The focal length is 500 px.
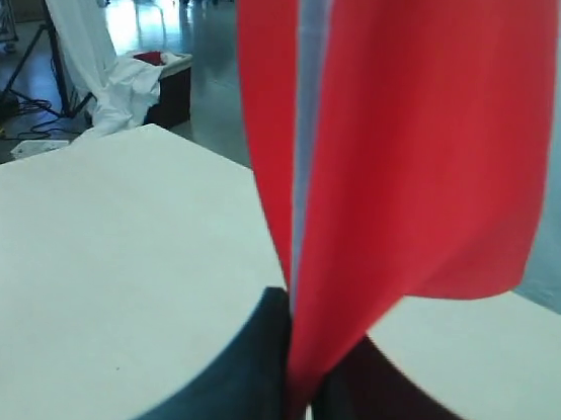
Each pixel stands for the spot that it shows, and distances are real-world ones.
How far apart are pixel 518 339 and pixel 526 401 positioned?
7.0 centimetres

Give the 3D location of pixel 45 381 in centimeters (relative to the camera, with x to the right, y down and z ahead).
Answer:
(-18.9, 13.8, 41.1)

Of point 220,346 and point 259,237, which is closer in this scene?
point 220,346

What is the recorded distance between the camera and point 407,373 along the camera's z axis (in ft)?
1.395

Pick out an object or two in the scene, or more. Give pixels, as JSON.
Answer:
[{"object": "red flag", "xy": [410, 131]}]

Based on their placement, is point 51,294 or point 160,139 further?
point 160,139

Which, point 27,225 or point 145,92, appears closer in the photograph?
point 27,225

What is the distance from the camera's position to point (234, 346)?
9.1 cm

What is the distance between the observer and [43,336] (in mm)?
452

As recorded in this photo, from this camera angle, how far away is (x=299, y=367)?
88 millimetres

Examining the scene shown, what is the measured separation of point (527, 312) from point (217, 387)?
1.622 ft

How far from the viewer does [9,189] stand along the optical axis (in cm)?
68.4

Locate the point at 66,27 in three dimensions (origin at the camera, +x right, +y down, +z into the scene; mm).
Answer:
(-1178, -1004, 2776)

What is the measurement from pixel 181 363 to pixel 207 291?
3.68 inches

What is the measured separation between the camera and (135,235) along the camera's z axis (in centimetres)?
59.4

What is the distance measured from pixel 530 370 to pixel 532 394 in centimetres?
2.5

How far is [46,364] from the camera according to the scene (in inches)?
16.74

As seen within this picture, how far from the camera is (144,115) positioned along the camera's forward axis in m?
2.896
